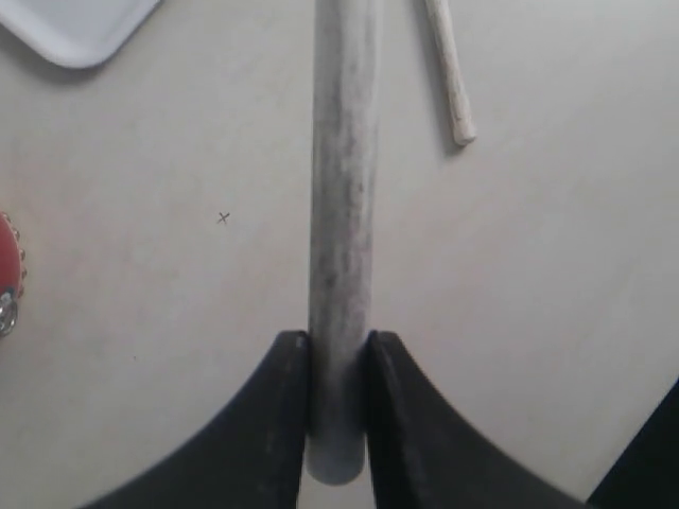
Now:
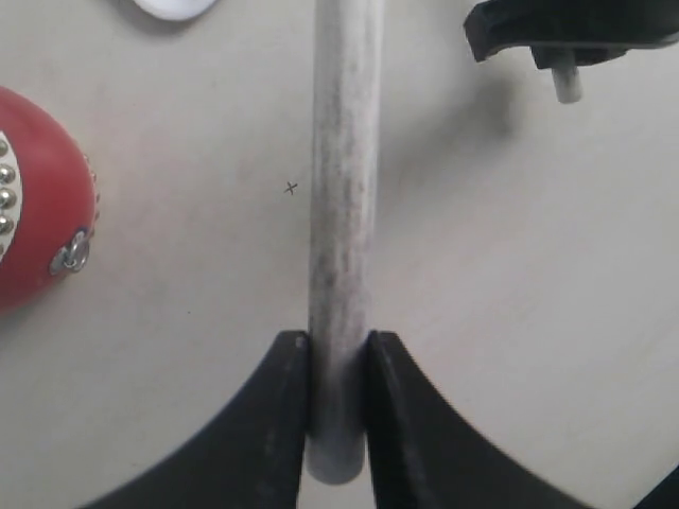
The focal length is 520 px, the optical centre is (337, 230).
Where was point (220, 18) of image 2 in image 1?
[128, 60]
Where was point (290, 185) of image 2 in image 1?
[222, 215]
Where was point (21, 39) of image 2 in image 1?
out of view
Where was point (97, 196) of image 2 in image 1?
[21, 254]
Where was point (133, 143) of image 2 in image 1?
[53, 195]
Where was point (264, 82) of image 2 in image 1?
[181, 118]
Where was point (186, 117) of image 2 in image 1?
[105, 162]
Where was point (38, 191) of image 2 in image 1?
out of view
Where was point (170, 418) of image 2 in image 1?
[127, 468]
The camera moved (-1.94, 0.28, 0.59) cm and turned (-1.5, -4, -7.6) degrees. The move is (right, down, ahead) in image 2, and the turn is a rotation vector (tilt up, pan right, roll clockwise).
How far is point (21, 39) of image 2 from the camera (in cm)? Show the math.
Same point in image 1: out of view, so can't triangulate
Estimated depth ~ 34.1 cm
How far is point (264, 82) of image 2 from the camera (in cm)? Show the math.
Same point in image 1: (181, 118)
Lens distortion: small
Corrected for the turn = (181, 118) rotated by (1.5, 4, 7.6) degrees = (236, 89)
Shift in x = 236 - 264 = -28 px
Pixels from centre = 236 - 337 = -101 px
Depth = (focal length * move right - pixels from centre * move ahead) / shift = (520 * (-1.94) - (-101) * 0.59) / (-28) = (-1008.8 - (-59.59)) / (-28) = -949.21 / (-28) = 33.9 cm
